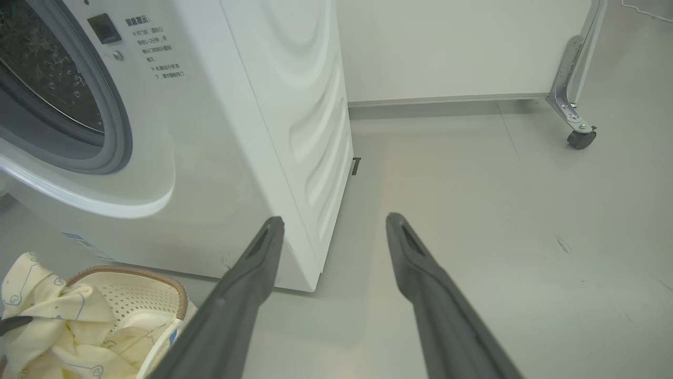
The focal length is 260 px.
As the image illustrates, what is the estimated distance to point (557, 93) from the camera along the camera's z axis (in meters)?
0.73

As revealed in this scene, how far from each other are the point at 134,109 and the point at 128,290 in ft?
1.28

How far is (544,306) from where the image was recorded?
0.41 meters

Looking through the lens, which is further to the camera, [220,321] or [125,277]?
[125,277]

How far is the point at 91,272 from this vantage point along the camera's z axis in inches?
17.59

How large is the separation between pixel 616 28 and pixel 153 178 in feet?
6.57

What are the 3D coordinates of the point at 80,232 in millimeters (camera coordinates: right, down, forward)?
(-512, 90, 509)

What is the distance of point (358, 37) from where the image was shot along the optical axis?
0.73 m

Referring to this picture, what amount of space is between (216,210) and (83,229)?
37.0 cm

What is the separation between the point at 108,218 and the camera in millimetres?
422

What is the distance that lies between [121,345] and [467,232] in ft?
2.07

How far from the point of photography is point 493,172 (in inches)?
25.60

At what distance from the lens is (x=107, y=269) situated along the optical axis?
0.45m

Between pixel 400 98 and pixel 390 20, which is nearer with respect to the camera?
pixel 390 20

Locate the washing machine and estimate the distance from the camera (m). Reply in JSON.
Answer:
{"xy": [295, 105], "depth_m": 0.342}

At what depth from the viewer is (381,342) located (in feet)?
1.38

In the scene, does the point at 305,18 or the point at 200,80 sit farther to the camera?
the point at 305,18

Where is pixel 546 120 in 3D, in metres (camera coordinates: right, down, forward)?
(0.630, -0.200, 0.760)
